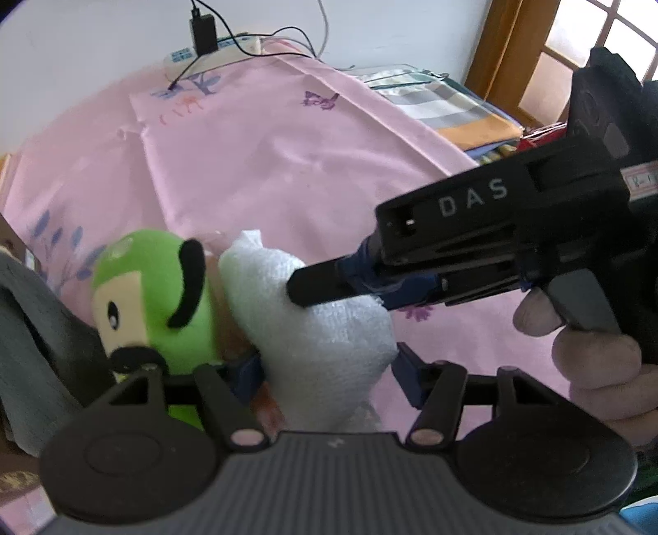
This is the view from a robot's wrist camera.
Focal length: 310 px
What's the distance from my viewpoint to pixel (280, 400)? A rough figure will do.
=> Roughly 5 inches
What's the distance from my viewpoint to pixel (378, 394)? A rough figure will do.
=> Roughly 7 inches
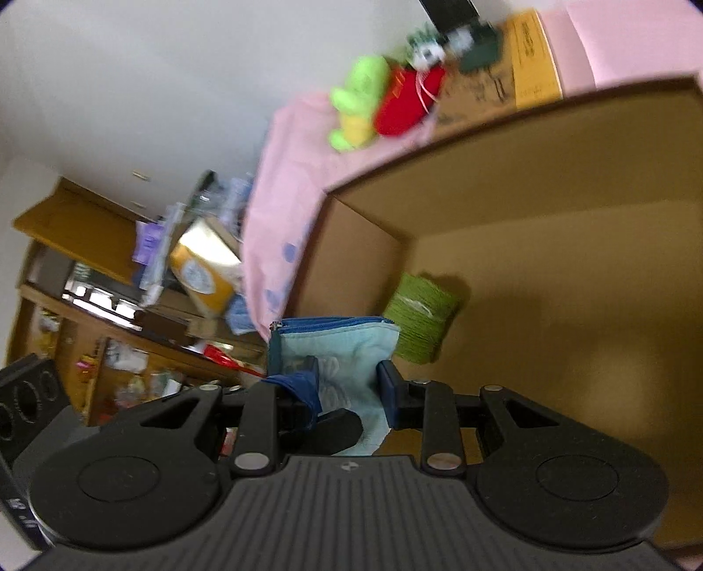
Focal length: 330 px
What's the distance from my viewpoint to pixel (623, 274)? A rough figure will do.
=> Roughly 6 inches
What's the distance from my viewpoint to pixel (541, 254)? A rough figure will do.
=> Roughly 9 inches
